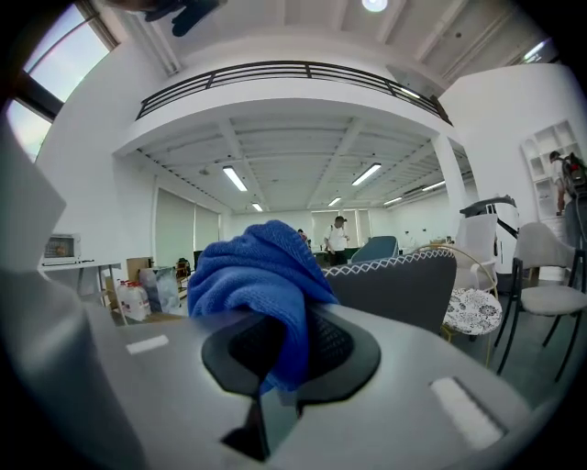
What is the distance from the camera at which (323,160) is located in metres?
2.913

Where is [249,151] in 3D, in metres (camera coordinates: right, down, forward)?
(-0.887, -1.559, 2.358)

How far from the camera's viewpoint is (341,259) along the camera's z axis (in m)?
3.054

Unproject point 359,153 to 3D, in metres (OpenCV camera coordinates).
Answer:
(1.424, -1.736, 2.657)

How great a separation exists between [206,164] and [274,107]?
212.9 centimetres

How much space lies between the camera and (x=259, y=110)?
4.199ft

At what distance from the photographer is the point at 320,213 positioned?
5.309m

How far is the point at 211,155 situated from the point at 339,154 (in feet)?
8.306

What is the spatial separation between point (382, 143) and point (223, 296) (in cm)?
336.5

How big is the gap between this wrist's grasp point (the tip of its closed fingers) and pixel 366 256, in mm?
979

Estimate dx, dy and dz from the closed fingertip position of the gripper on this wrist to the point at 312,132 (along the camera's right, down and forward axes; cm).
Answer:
(29.1, -172.9, 192.0)

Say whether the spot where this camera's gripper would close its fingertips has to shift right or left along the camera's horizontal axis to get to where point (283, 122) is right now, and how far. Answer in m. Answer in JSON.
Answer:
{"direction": "left", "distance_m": 0.167}

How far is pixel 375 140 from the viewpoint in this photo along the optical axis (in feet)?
7.151

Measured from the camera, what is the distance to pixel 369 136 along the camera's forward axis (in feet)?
6.800

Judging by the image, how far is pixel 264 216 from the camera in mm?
5253

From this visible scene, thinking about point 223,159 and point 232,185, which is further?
point 232,185

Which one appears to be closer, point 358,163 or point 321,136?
point 321,136

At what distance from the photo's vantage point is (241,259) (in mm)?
91

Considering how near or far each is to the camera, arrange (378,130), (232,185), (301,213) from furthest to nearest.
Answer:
1. (301,213)
2. (232,185)
3. (378,130)

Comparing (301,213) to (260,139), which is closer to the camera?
(260,139)

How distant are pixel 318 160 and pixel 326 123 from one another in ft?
3.556

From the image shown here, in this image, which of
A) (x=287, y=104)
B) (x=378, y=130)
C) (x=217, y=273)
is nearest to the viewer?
(x=217, y=273)

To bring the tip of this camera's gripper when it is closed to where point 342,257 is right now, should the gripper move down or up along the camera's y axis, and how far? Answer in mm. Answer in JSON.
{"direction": "down", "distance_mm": 521}

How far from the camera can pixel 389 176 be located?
345.9 cm

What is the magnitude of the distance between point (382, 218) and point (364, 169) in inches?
103.23

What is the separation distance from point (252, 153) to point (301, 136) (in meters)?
1.017

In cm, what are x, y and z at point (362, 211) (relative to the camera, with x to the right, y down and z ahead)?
(266.6, -82.6, 514.0)
